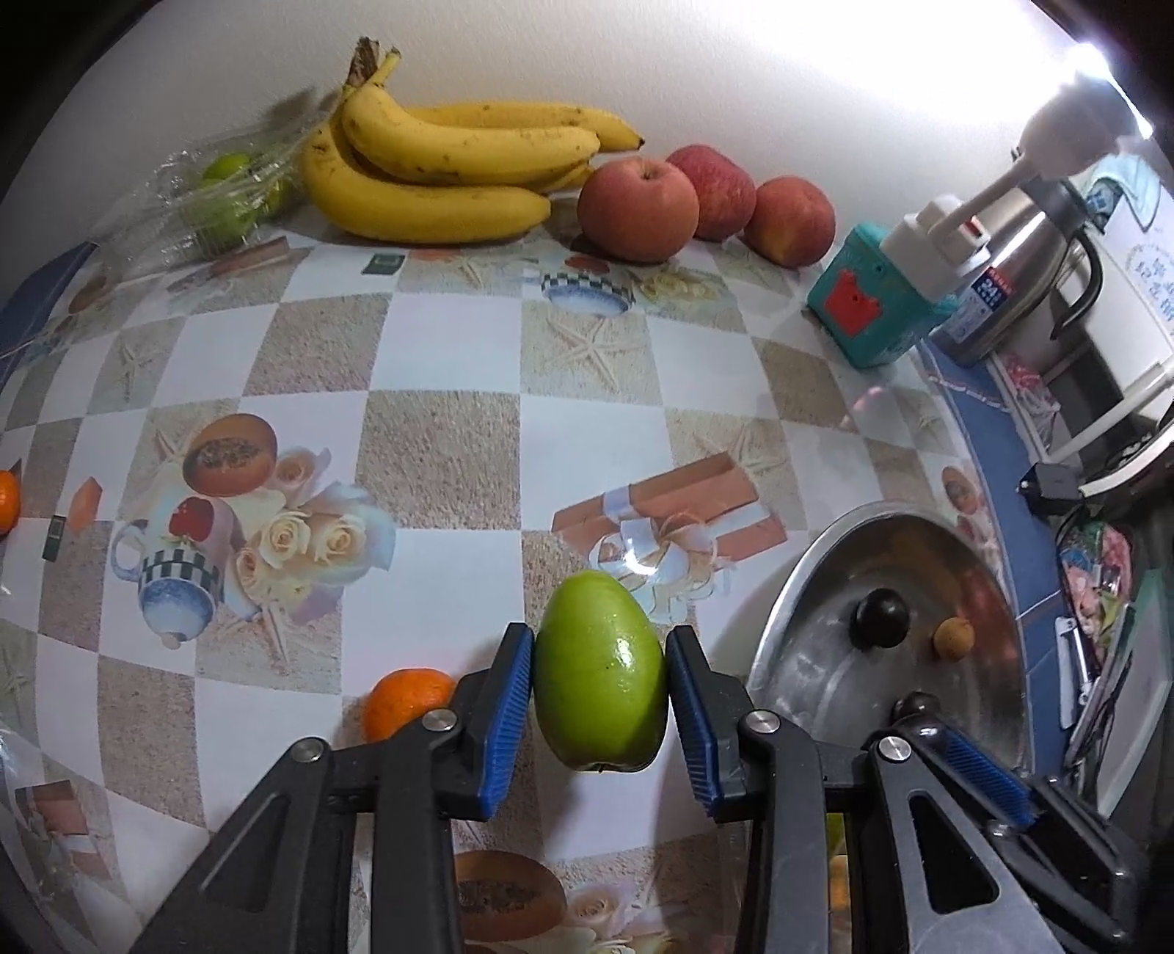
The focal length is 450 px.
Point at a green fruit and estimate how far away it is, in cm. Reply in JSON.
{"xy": [601, 677], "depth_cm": 10.3}
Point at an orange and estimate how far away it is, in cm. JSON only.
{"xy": [401, 697], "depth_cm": 11.1}
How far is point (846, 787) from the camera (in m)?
0.06
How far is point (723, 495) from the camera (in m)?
0.20
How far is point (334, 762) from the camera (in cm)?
6.8
